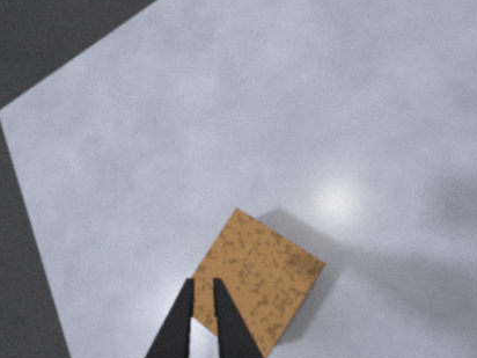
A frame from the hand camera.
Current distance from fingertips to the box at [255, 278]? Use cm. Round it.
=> Looks like 9 centimetres.
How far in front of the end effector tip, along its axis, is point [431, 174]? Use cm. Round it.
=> Around 12 centimetres forward.
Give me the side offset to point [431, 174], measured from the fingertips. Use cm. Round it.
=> Best guess: 17 centimetres to the right.
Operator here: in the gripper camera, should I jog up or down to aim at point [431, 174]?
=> I'd say up.
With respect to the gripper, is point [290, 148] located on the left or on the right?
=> right
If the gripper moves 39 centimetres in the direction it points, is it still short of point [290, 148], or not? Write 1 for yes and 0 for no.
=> 0
